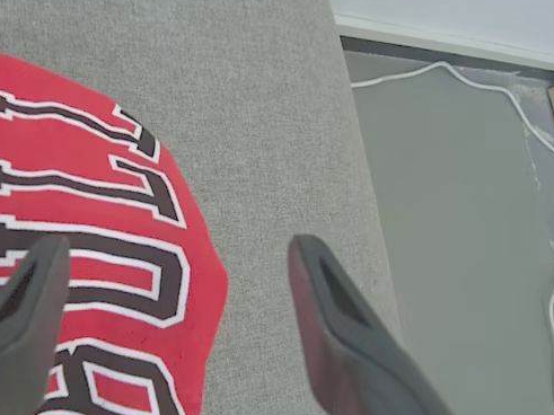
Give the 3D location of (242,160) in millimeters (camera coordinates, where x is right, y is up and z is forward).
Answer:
(-18, 23, 279)

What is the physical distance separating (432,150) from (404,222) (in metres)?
0.132

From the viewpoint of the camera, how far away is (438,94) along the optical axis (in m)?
0.878

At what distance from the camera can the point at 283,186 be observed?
0.294 meters

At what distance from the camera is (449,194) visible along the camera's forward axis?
0.841m

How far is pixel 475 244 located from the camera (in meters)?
0.843

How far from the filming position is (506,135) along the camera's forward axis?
37.02 inches

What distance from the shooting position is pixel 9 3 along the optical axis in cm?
22.1

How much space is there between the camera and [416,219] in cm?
79.8

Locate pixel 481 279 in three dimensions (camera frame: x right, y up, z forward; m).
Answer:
(0.283, -0.101, 0.832)

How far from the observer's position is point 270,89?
306 mm

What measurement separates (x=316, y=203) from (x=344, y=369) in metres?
0.228

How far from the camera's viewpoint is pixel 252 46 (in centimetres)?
30.5

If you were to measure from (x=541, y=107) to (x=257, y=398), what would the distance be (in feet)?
2.989

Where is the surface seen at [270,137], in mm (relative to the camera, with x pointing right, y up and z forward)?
(-4, 37, 296)
